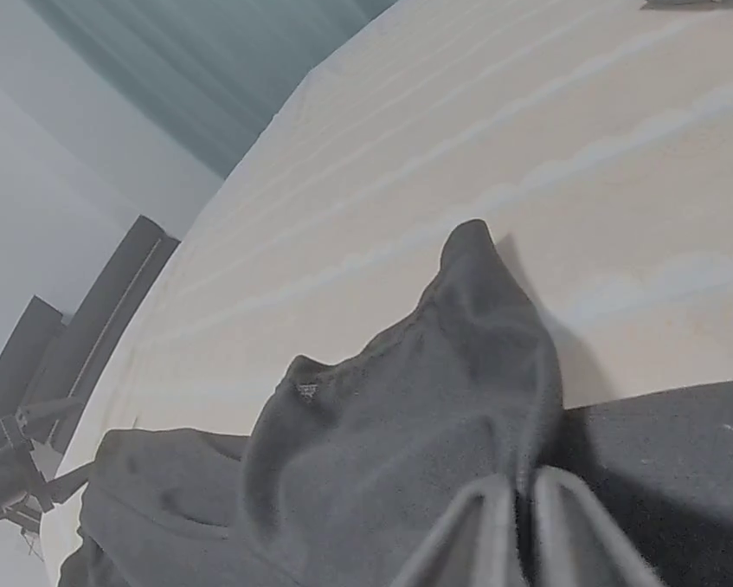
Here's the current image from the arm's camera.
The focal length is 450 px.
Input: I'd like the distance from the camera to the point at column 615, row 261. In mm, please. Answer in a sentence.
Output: The camera depth at the point at column 615, row 261 is 134 mm.
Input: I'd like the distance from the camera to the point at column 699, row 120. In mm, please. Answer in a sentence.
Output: The camera depth at the point at column 699, row 120 is 130 mm.
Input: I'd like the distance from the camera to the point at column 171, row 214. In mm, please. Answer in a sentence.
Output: The camera depth at the point at column 171, row 214 is 2434 mm.
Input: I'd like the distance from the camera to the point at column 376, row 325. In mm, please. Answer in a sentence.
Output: The camera depth at the point at column 376, row 325 is 228 mm.
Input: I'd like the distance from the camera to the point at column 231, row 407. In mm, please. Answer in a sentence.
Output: The camera depth at the point at column 231, row 407 is 318 mm.
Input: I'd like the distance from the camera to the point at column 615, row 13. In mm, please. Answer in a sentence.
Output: The camera depth at the point at column 615, row 13 is 219 mm.
